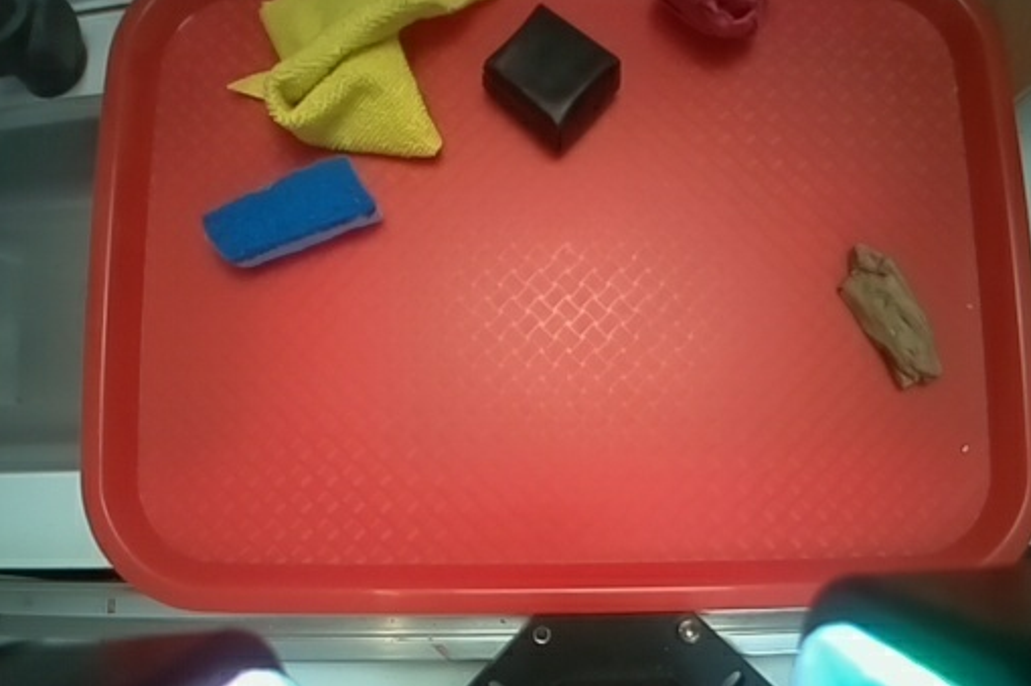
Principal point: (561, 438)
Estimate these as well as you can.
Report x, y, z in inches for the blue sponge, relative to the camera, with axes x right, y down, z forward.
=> -4.4, -3.7, 10.7
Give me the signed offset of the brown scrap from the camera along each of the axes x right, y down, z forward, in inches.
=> 5.5, -2.0, 10.9
